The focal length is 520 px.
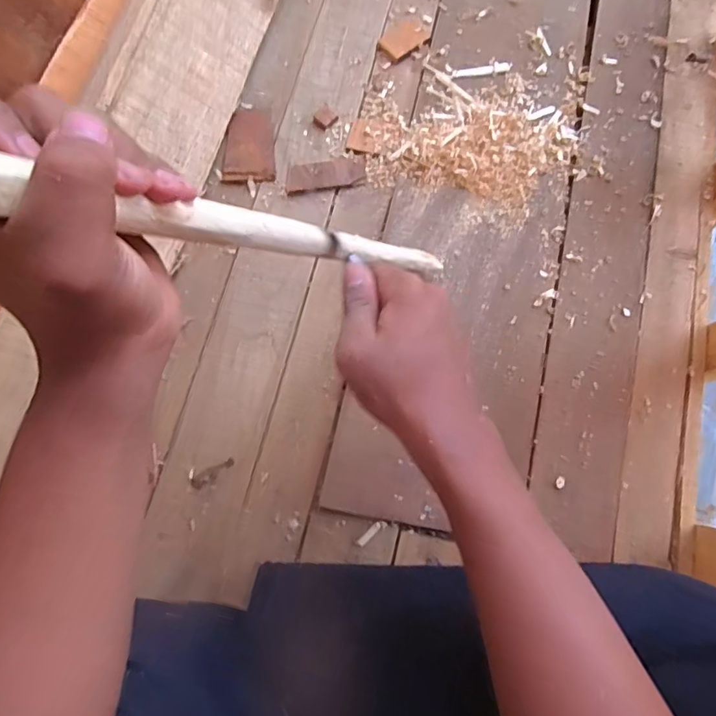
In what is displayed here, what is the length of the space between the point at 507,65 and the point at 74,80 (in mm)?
481

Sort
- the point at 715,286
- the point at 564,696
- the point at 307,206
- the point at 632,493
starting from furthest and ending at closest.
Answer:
the point at 715,286 > the point at 307,206 > the point at 632,493 > the point at 564,696

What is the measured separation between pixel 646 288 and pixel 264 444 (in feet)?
1.423

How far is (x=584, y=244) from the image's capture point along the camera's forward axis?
0.548 metres

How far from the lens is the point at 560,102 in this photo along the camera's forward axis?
22.98 inches

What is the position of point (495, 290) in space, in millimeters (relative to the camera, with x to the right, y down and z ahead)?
(149, -74, 547)

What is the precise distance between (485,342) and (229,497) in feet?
0.977

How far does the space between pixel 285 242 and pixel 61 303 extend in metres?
0.128

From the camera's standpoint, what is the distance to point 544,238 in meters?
0.553

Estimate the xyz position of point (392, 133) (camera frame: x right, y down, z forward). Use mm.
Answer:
(41, -266, 585)

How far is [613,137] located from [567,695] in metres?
0.554

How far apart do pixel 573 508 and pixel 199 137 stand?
0.555 m

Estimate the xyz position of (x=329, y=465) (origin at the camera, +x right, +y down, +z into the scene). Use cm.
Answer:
(-2.5, 10.1, 52.5)

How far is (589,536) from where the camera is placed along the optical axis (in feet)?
1.669

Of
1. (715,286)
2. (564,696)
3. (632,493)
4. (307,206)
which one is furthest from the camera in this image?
(715,286)

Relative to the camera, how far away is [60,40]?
512 millimetres

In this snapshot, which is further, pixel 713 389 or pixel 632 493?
pixel 713 389

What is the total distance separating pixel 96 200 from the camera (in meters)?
0.174

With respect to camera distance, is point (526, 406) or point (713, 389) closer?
point (526, 406)

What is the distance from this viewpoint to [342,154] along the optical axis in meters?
0.590

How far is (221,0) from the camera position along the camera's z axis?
578 millimetres

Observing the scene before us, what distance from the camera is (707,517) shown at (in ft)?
3.157

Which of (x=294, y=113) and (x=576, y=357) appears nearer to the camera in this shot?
(x=576, y=357)
